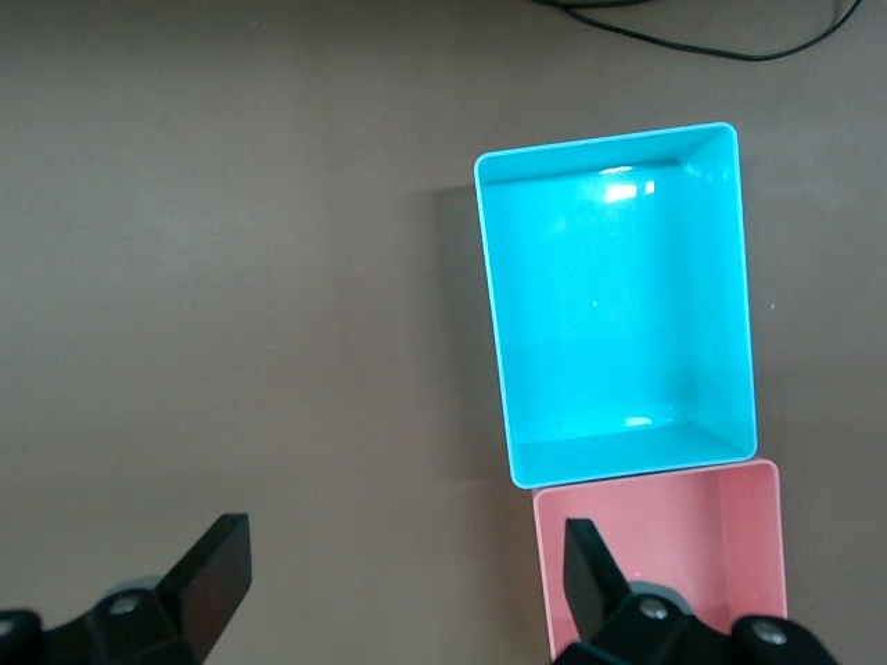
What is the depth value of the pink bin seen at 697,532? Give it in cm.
Its depth is about 61.7 cm.
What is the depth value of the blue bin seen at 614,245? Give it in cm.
Its depth is about 58.5 cm.
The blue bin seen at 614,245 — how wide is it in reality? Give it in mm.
Roughly 249 mm.
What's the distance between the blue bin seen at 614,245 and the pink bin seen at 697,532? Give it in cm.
My estimate is 34.6 cm.
